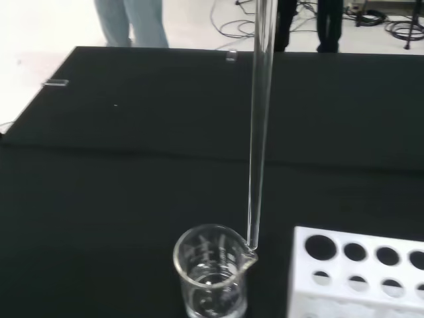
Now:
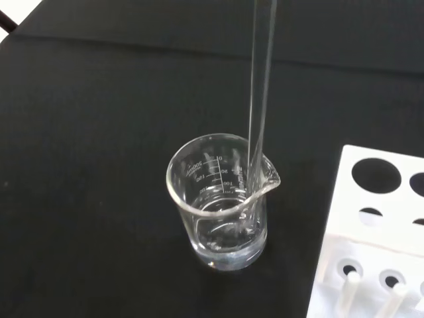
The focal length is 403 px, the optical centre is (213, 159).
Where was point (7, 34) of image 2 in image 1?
out of view
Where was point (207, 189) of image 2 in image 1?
[198, 267]
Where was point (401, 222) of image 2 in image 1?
[342, 280]
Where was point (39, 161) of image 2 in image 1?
[46, 255]
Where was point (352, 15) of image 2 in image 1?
[287, 121]
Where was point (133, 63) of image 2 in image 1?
[118, 164]
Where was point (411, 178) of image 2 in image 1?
[344, 248]
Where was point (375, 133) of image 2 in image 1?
[315, 213]
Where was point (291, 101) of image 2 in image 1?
[250, 191]
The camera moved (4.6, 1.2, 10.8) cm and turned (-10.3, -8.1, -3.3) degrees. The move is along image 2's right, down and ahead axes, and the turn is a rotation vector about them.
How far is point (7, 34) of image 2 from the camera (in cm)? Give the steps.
Match in image 1: out of view, so can't triangulate
Estimated depth ~ 58.3 cm
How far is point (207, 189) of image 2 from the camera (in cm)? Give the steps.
Match in image 1: (198, 267)
Lens distortion: small
Corrected for the turn = (198, 267) rotated by (10.3, 8.1, 3.3) degrees = (251, 193)
Disparity in x = 251 - 207 = 44 px
Pixels from centre = 251 - 213 = 38 px
Depth = (focal length * move right - pixels from centre * move ahead) / disparity = (403 * 4.6 - 38 * 10.8) / 44 = (1853.8 - 410.4) / 44 = 1443.4 / 44 = 32.8 cm
